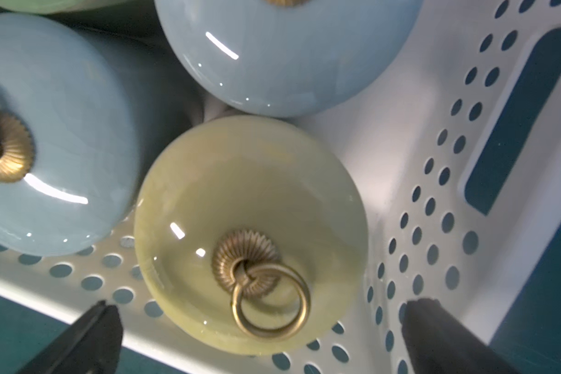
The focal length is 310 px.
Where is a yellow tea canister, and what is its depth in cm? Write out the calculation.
Position in the image: (245, 194)
Opposite edges: (216, 119), (285, 351)
Span in the image = sqrt((285 - 216)**2 + (351 - 119)**2) = 242 px
Actual span ~ 7.5 cm
Depth = focal length * actual span / span in the image = 310 * 7.5 / 242 = 9.6 cm
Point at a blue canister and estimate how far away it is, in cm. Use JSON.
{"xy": [26, 136], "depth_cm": 9.4}
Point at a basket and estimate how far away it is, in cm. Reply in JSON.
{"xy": [508, 242], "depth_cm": 11.2}
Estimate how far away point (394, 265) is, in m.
0.172
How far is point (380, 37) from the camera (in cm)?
8.7
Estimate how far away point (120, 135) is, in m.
0.100
